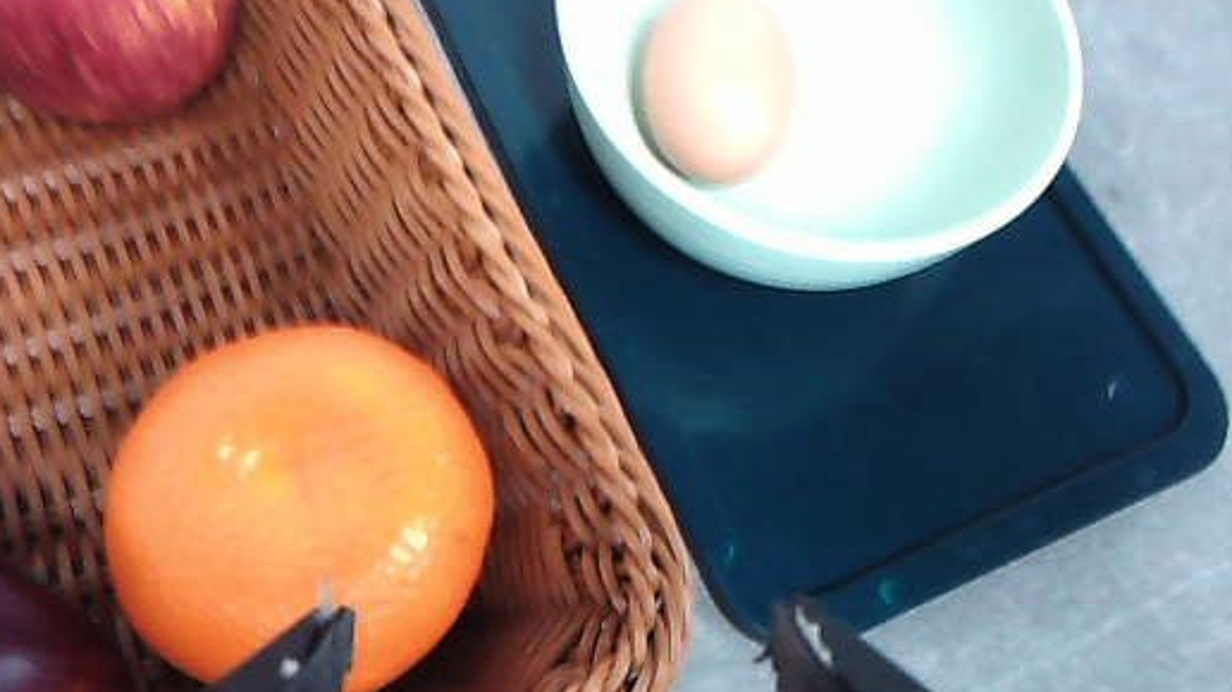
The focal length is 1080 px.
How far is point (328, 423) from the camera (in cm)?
20.8
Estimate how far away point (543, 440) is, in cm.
23.2
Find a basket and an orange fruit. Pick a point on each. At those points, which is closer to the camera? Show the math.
Basket: at (3, 268), depth ≈ 27.4 cm
Orange fruit: at (306, 459), depth ≈ 20.5 cm
Compare the depths: 20.5 < 27.4
Answer: orange fruit
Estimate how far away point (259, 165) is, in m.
0.297
